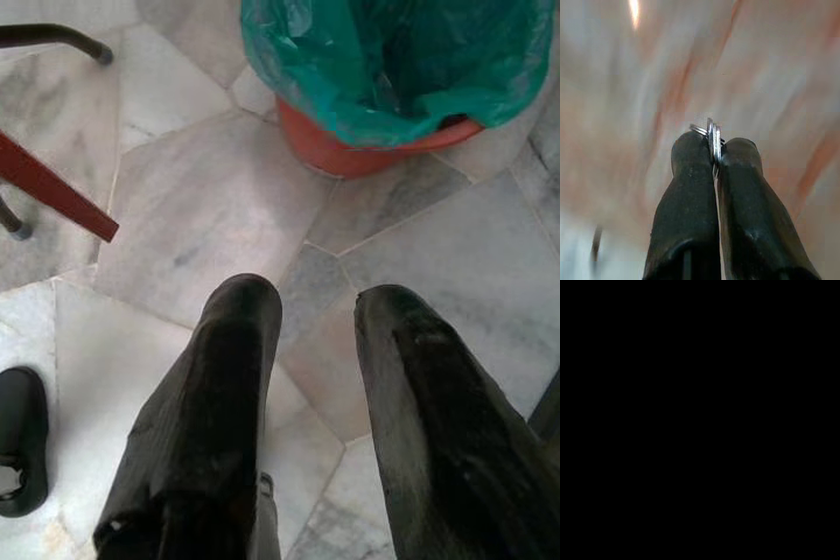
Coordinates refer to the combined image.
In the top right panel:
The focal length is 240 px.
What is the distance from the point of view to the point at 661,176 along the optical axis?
29.3cm

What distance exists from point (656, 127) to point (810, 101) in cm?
14.3

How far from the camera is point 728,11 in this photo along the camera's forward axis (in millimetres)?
142

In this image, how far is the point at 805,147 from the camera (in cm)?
18.0

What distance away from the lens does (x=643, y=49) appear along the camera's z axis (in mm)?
185

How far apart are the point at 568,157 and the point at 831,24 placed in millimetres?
393

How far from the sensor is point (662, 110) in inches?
8.59

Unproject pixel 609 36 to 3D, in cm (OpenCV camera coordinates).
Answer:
(-7.5, -8.5, 19.1)

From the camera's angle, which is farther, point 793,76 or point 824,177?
point 824,177

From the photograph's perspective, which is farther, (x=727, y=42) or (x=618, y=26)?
(x=618, y=26)

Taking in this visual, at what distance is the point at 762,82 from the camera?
0.162m

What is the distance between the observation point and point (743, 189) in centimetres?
6.4

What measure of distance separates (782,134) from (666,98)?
101 millimetres

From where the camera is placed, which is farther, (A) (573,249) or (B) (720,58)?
(A) (573,249)

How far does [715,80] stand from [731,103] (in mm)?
22

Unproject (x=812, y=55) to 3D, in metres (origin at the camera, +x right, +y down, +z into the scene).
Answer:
(0.067, -0.050, 0.139)

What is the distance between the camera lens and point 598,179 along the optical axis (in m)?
0.384
